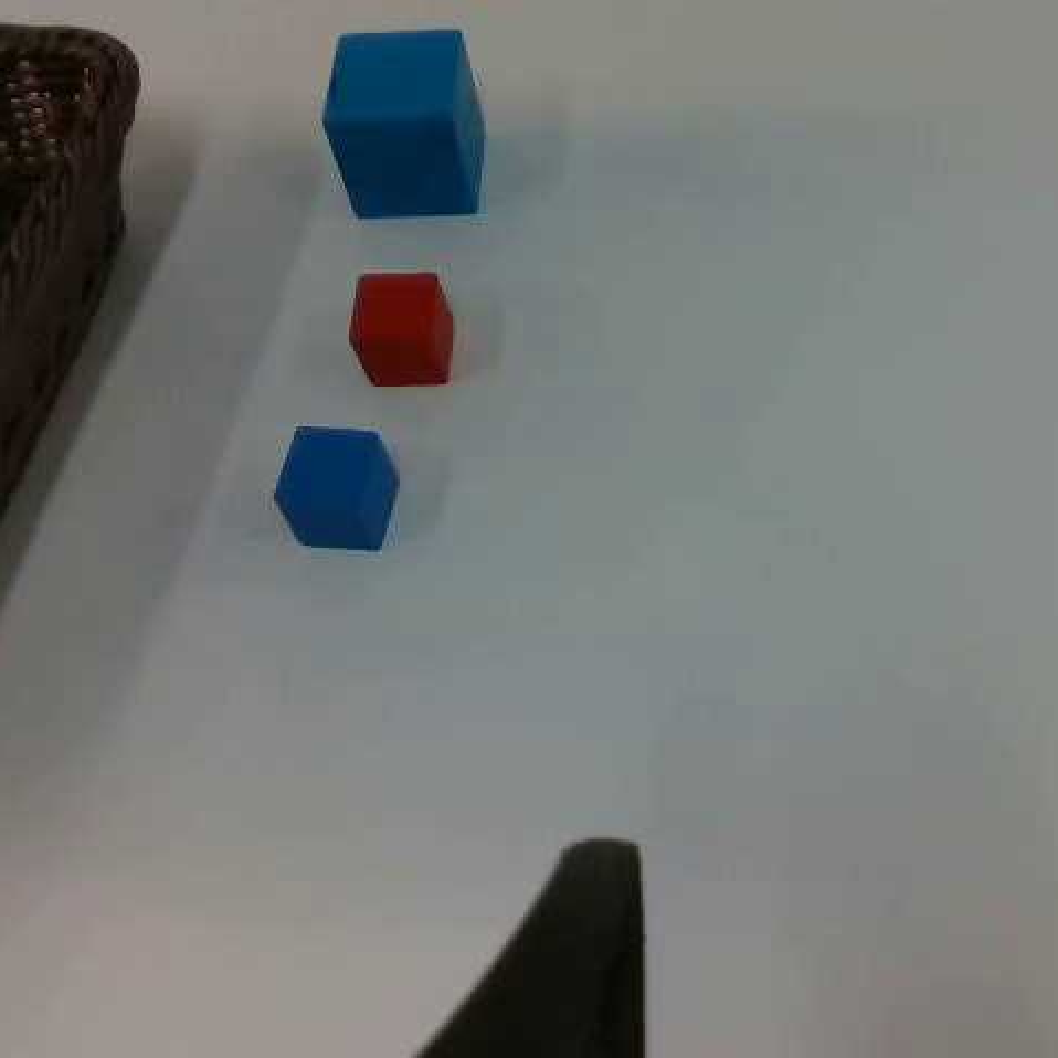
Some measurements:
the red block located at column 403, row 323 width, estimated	36mm.
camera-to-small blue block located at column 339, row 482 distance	444mm.
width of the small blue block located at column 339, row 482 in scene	41mm.
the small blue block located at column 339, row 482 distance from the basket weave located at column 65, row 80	198mm.
